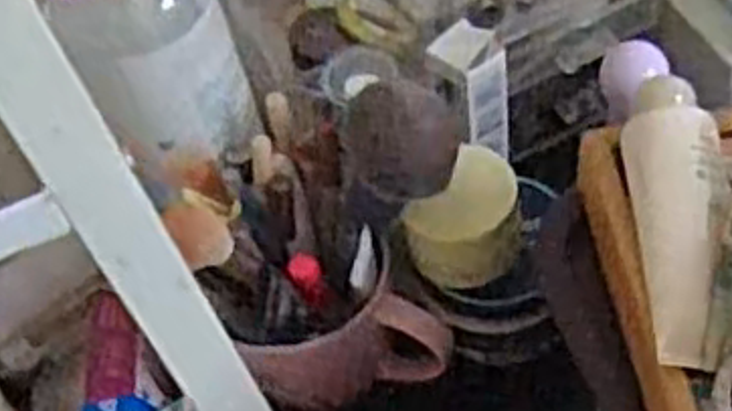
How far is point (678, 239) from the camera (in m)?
0.47
